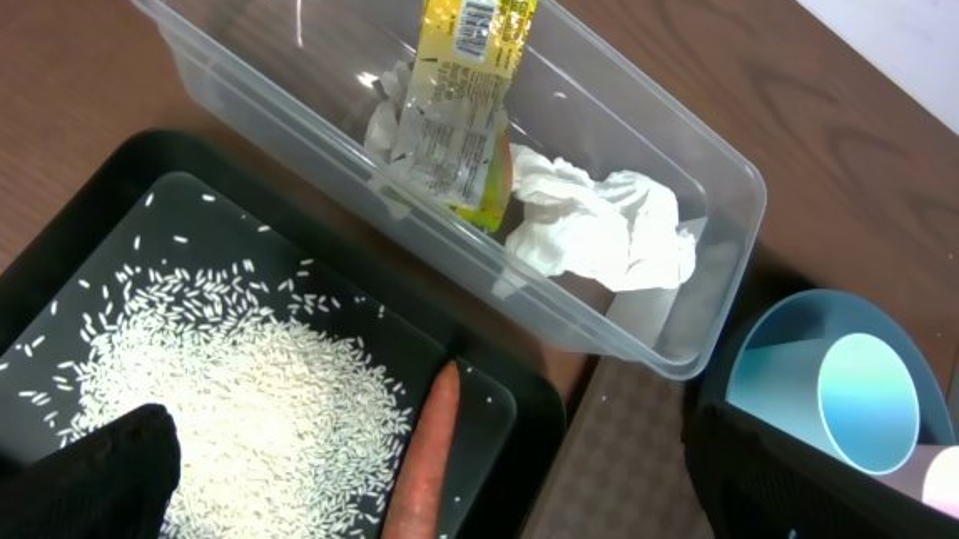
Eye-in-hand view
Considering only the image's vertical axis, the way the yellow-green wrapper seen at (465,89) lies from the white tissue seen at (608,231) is up.
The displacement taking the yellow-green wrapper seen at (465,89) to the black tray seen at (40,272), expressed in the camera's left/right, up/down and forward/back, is 20.2 cm to the left, 9.1 cm down and 2.0 cm back.
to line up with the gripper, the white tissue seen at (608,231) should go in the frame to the left.
